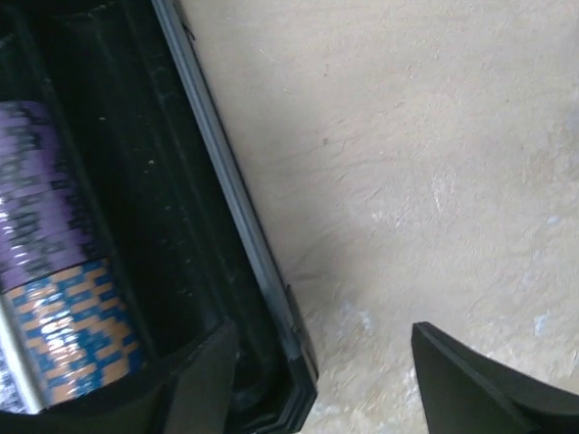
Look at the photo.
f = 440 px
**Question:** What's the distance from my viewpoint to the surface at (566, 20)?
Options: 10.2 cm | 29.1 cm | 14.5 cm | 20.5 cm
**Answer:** 20.5 cm

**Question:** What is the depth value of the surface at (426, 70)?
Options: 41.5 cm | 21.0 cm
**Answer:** 21.0 cm

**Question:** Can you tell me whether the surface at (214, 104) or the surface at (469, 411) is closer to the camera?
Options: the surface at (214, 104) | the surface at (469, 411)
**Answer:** the surface at (469, 411)

